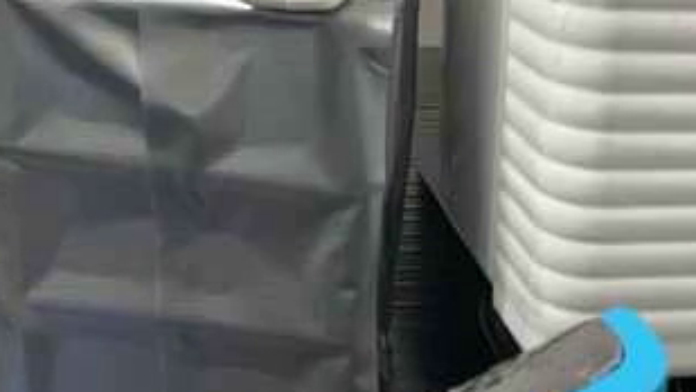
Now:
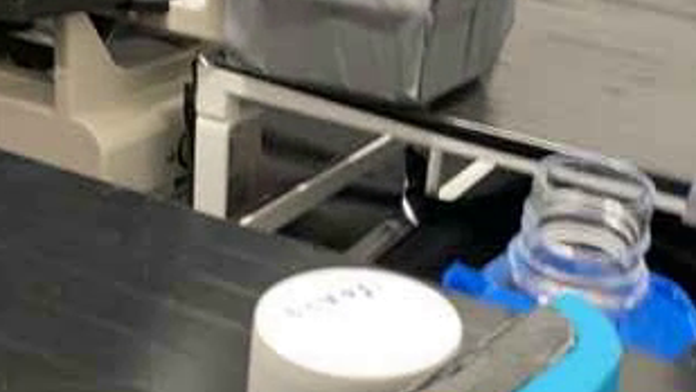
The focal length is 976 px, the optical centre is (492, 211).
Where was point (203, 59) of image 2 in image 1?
out of view
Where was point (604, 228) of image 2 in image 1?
out of view
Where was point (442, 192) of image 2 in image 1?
out of view
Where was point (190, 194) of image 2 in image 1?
out of view
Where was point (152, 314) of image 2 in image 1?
out of view
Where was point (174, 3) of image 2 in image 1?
out of view
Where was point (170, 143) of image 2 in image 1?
out of view
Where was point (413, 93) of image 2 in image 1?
out of view
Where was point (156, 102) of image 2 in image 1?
out of view
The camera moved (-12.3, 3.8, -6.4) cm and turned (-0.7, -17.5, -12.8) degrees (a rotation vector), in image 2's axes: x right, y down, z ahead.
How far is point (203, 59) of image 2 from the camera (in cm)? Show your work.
Match in image 1: out of view, so can't triangulate
Depth by eye ≈ 40.3 cm
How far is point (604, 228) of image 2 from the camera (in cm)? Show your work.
Match in image 1: out of view, so can't triangulate
Depth by eye ≈ 26.4 cm
